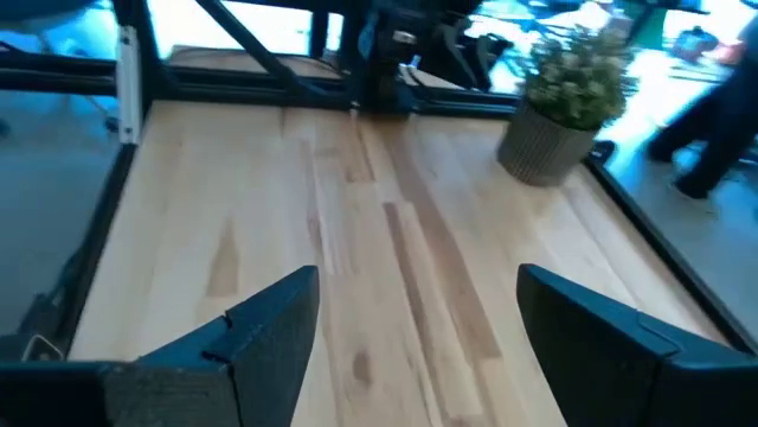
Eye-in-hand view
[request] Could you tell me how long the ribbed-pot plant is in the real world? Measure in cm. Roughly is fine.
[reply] 23
